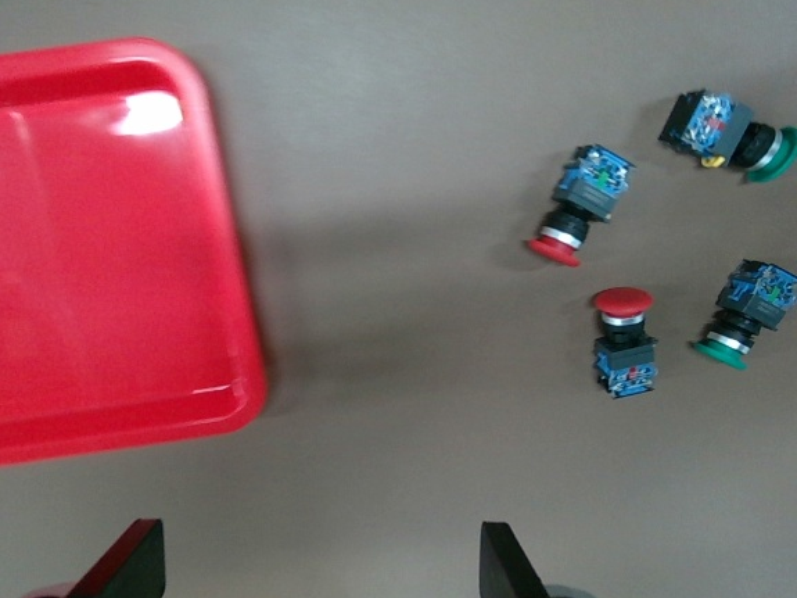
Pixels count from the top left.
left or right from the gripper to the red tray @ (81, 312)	left
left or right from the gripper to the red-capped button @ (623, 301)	right
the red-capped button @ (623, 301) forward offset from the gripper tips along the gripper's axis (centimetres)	23
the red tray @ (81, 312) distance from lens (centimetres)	39
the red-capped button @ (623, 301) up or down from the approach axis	up
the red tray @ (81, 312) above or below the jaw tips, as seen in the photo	above
